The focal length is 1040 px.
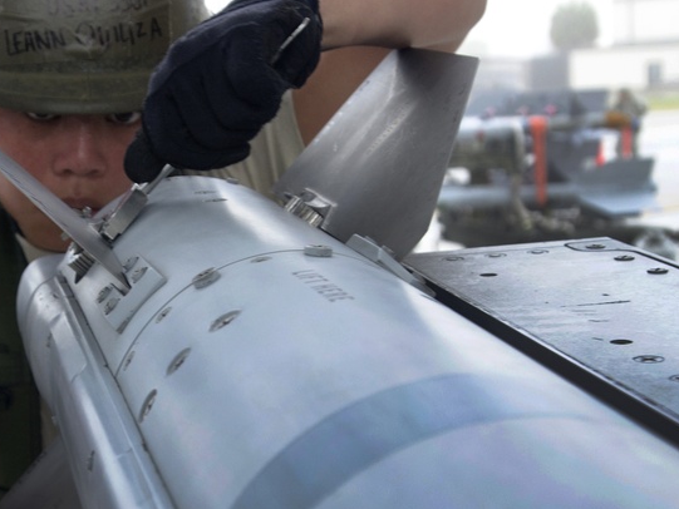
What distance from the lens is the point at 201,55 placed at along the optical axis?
3.43 ft

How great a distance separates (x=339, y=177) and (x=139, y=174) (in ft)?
0.95

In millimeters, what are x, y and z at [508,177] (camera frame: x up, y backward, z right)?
(657, -8827, 1442)

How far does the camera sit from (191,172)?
1.32 m

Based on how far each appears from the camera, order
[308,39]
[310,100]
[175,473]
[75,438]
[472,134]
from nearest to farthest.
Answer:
[175,473]
[75,438]
[308,39]
[310,100]
[472,134]

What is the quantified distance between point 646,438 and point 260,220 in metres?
0.54

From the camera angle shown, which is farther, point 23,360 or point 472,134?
point 472,134

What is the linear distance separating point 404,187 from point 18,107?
21.3 inches

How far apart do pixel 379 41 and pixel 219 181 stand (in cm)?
31

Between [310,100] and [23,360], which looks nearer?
[23,360]

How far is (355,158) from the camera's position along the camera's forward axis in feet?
4.40

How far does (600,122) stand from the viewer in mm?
9564

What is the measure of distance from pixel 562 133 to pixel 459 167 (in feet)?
4.43

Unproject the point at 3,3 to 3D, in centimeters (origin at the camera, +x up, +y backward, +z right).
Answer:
(34, -140, -45)

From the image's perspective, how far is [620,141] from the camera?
32.1 feet

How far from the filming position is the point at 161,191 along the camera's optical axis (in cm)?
122

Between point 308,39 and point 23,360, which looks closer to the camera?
point 308,39

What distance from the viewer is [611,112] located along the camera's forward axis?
9717 millimetres

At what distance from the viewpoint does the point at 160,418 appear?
2.58ft

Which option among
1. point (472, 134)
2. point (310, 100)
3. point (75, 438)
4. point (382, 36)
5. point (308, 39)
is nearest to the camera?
point (75, 438)

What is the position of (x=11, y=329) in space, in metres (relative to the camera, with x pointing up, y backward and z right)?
(-0.11, -1.50, -0.47)

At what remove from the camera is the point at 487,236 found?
8833 mm

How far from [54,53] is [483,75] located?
12761 mm
